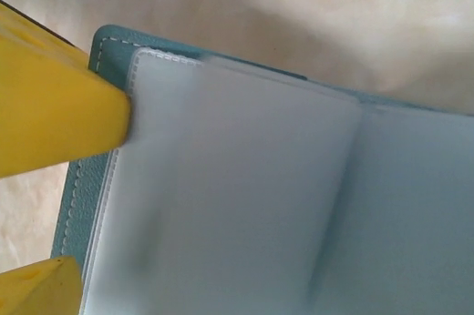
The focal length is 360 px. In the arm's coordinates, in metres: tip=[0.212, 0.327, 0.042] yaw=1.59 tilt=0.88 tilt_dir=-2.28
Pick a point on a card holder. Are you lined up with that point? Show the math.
Card holder: pixel (262, 218)
Spot straight below the gripper: (215, 271)
Gap right in the picture ≈ 0.010 m
Gap up in the picture ≈ 0.014 m
Picture right, in the arm's axes = (cos(yaw), sin(yaw)) = (cos(1.59), sin(1.59)) = (-0.019, 1.000)
Picture up, in the arm's axes = (-sin(yaw), cos(yaw)) = (-1.000, -0.019)
Move = gap right × picture right + gap up × picture up = 0.010 × (-0.019, 1.000) + 0.014 × (-1.000, -0.019) = (-0.014, 0.010) m
Target = tip + move = (0.212, 0.327) + (-0.014, 0.010) = (0.198, 0.337) m
Distance to move = √((-0.014)² + 0.010²) = 0.017 m
Lined up (within 0.02 m)? 0.017 < 0.02, so yes
